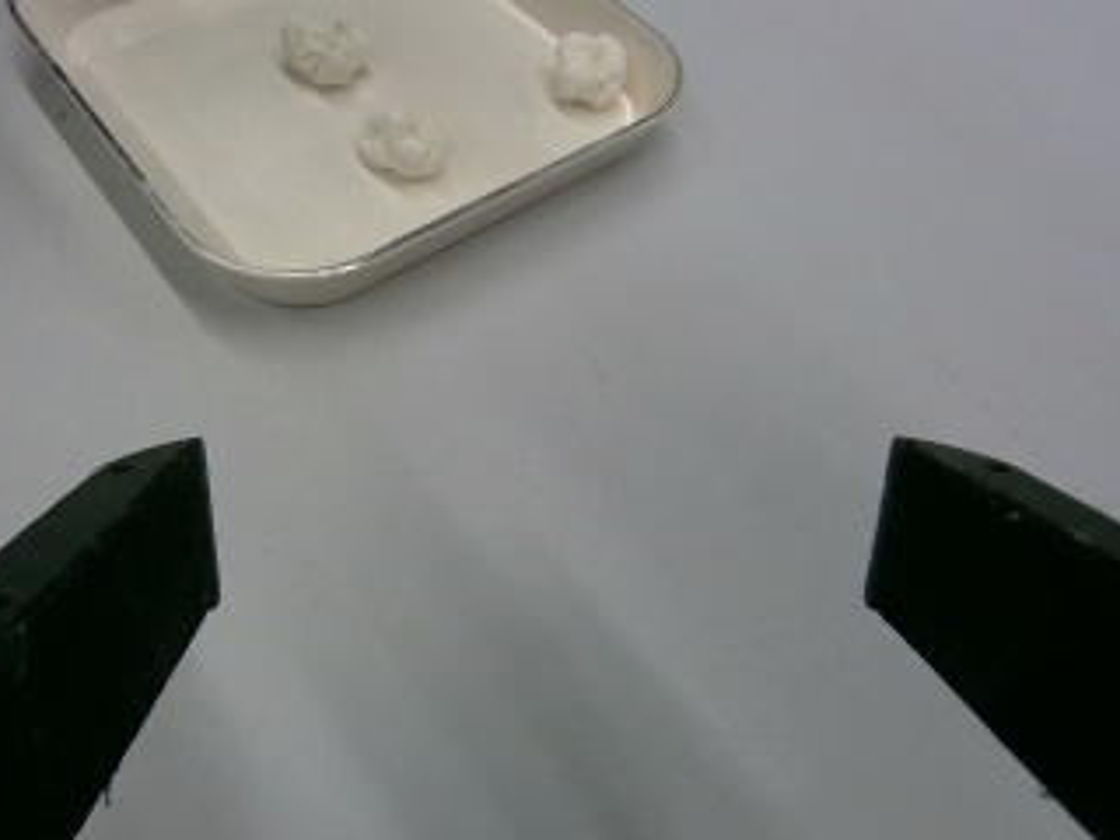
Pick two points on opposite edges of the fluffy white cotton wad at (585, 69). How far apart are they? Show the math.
Physical span ≈ 1.9 cm
Endpoints: (559, 66), (625, 74)
Span in pixels = √((625 - 559)² + (74 - 66)²) = 66 px
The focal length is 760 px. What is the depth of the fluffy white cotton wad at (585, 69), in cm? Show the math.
Depth = focal length × physical span / span in pixels = 760 × 1.9 / 66 = 21.9 cm
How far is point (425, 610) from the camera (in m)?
0.145
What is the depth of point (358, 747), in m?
0.132
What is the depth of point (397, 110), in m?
0.198
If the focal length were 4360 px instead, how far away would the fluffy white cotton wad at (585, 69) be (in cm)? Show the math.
Depth = focal length × physical span / span in pixels = 4360 × 1.9 / 66 = 125.5 cm
